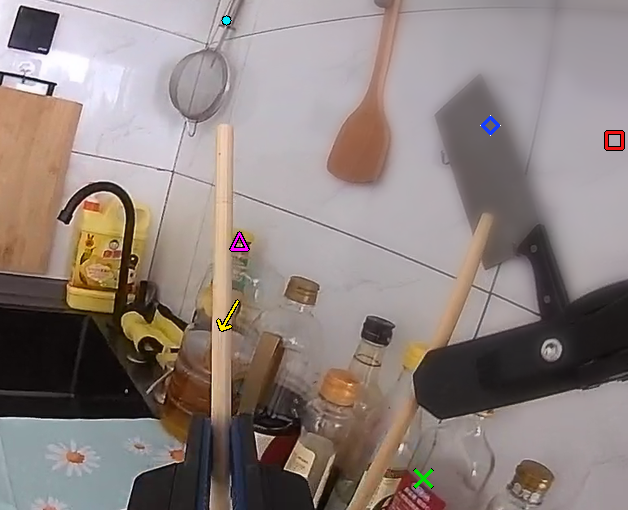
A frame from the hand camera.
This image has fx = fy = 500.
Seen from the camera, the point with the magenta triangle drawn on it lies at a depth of 72 cm.
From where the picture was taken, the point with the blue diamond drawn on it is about 46 cm away.
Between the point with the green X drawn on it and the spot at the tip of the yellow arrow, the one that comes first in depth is the spot at the tip of the yellow arrow.
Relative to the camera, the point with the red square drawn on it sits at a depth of 38 cm.
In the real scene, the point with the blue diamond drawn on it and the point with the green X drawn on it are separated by 34 cm, point to point.
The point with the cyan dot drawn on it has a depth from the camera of 95 cm.
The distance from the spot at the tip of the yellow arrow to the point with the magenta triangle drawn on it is 60 cm.
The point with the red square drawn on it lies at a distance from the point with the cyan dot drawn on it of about 81 cm.
